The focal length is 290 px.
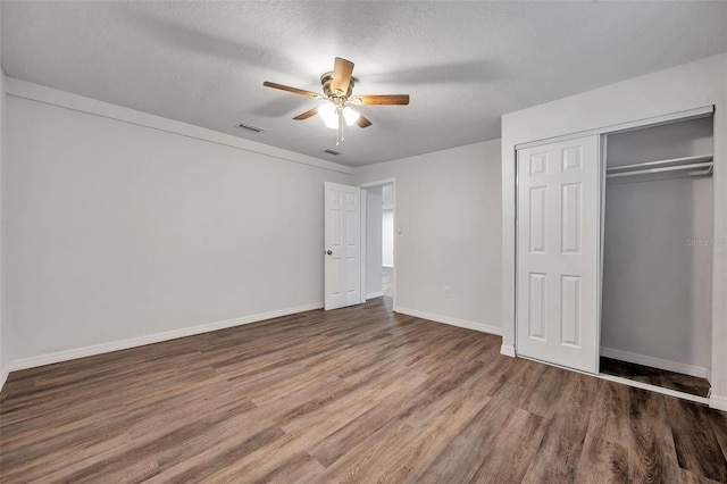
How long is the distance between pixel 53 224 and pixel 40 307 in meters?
0.78

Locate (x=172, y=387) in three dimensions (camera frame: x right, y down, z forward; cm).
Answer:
(-156, 119, 235)

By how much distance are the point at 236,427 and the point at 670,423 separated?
114 inches

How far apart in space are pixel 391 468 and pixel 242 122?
362cm

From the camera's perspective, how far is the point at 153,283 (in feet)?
10.9

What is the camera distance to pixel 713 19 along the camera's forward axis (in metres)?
1.77

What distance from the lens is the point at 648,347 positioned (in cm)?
286

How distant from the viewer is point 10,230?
256cm

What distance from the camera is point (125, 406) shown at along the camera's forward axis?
2.09 meters

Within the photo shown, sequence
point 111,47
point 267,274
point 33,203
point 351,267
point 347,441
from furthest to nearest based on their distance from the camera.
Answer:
point 351,267
point 267,274
point 33,203
point 111,47
point 347,441

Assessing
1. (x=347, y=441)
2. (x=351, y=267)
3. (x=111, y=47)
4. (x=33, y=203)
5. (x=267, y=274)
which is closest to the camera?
(x=347, y=441)

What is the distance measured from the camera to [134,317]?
317 centimetres

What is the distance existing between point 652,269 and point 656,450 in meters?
1.87

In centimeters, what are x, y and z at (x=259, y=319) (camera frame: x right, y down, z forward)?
(-153, 114, 423)

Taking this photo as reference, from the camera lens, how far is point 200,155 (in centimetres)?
367

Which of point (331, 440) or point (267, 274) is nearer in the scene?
point (331, 440)

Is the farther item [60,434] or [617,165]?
[617,165]

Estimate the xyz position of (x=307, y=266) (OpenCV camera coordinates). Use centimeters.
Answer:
(-95, 41, 484)

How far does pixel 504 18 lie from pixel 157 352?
4164mm

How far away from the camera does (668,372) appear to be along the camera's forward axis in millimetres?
2711

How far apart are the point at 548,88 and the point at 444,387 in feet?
9.10

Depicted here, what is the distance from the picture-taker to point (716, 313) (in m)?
2.13

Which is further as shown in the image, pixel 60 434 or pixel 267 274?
pixel 267 274
